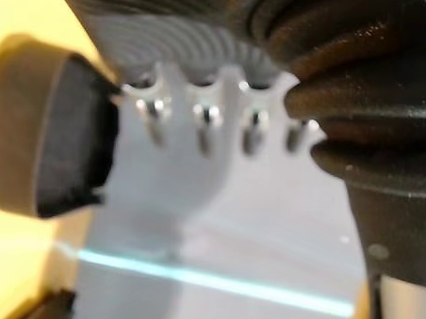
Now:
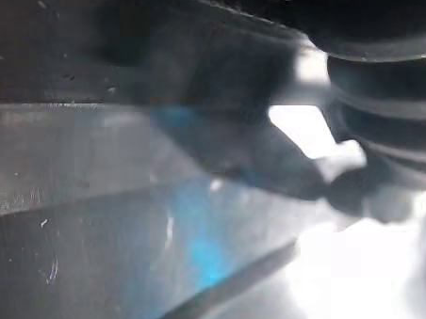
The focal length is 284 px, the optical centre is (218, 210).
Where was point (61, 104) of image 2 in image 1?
out of view
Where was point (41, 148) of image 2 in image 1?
out of view
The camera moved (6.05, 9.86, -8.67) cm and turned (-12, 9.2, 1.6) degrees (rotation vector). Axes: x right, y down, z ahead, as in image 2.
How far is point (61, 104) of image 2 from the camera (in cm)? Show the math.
Same point in image 1: out of view, so can't triangulate
Depth ≈ 12.2 cm
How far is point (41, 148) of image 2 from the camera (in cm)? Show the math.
Same point in image 1: out of view, so can't triangulate
Depth ≈ 12.4 cm
